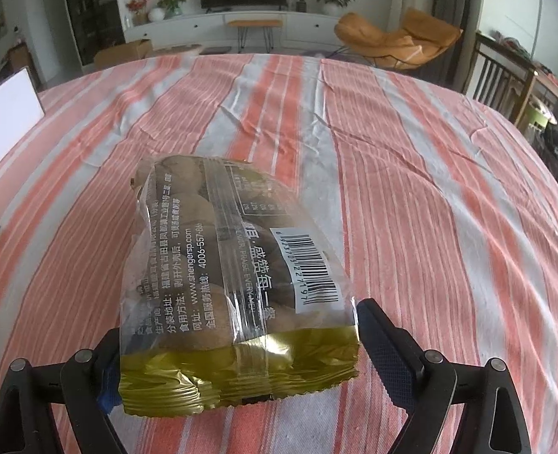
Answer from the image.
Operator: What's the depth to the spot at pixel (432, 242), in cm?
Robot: 14.6 cm
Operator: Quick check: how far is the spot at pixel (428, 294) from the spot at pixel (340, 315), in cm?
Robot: 8.5 cm
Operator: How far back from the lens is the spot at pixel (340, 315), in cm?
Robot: 7.2 cm
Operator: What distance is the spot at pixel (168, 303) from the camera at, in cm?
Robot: 6.4 cm
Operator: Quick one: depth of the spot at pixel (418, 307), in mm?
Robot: 120 mm
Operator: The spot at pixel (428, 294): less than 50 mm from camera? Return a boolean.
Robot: false
